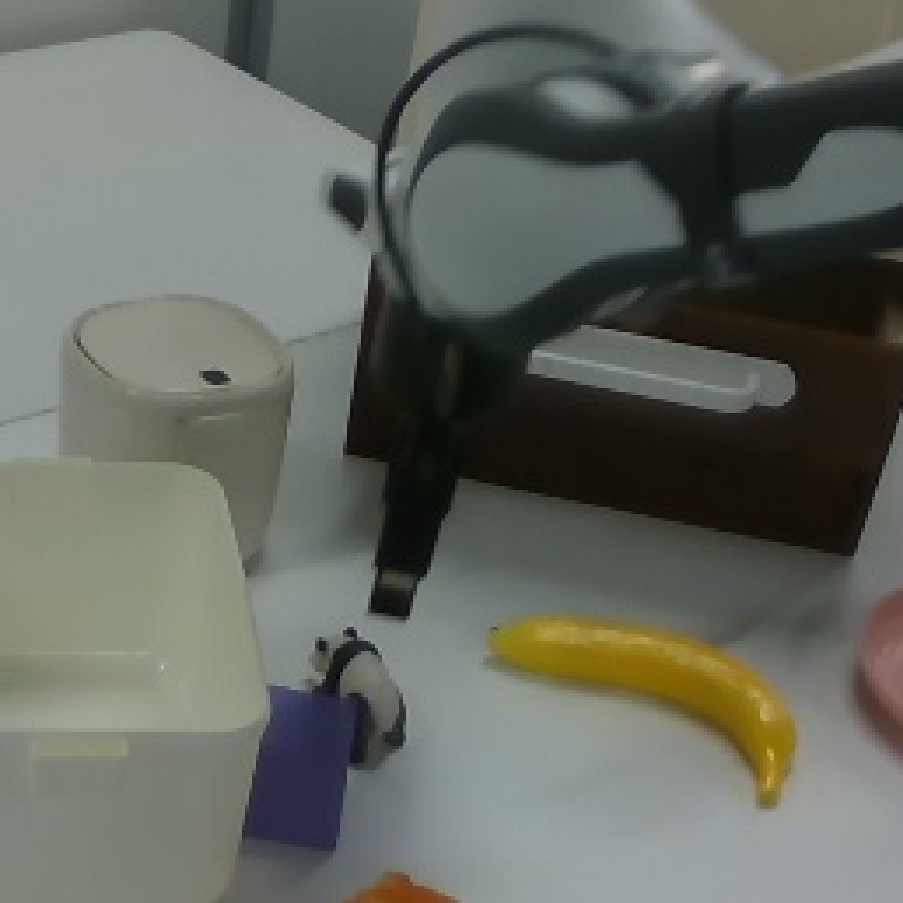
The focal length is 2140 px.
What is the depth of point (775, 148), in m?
0.728
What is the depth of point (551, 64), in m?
0.889
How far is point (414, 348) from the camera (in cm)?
99.0
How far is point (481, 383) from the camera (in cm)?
99.4
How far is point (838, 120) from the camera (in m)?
0.712
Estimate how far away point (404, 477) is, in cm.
99.0
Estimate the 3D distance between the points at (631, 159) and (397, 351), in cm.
24.7
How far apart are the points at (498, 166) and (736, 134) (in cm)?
9.6
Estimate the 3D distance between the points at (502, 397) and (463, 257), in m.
0.197
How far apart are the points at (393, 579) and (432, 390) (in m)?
0.101
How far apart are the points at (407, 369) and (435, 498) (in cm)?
6.2
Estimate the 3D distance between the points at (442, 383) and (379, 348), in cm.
4.0
